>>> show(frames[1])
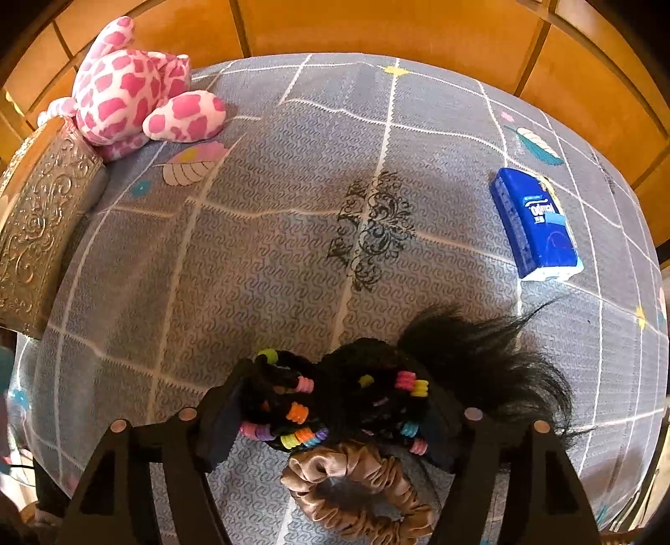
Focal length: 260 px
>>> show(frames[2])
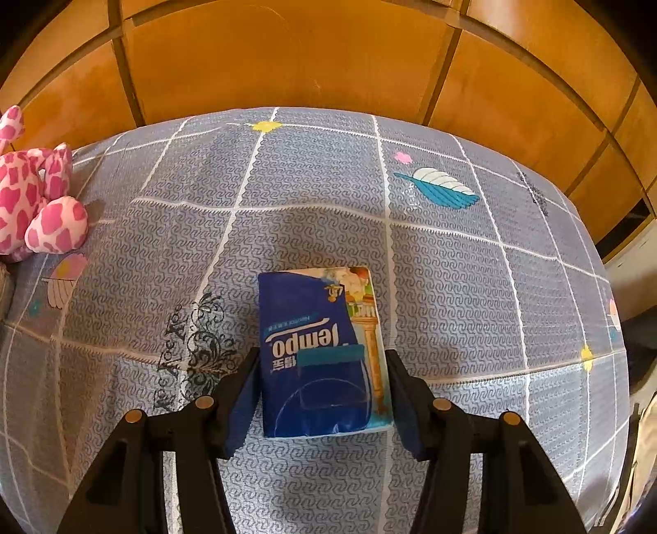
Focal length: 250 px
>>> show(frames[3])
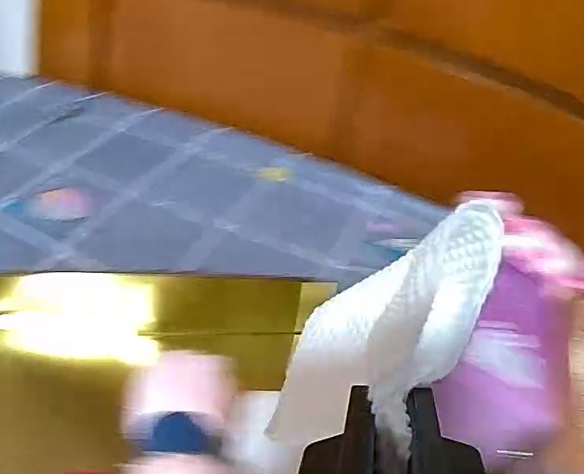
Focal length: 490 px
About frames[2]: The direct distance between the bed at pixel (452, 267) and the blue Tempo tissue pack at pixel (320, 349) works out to eleven centimetres.
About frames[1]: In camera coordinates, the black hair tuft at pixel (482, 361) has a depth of eleven centimetres.
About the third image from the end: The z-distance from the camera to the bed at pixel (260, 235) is fourteen centimetres.
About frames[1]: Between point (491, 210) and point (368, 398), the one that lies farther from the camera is point (491, 210).
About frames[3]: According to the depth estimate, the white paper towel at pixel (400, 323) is thirteen centimetres from the camera.
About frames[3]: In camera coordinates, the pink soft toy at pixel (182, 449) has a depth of twenty-one centimetres.
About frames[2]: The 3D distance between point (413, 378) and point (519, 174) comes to thirty-three centimetres.
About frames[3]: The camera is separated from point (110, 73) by sixty-six centimetres.
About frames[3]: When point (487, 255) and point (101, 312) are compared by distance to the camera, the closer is point (487, 255).
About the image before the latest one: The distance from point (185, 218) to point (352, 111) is twenty-four centimetres.
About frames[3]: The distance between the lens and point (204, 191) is forty-seven centimetres.
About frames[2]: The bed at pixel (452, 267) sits fifteen centimetres from the camera.
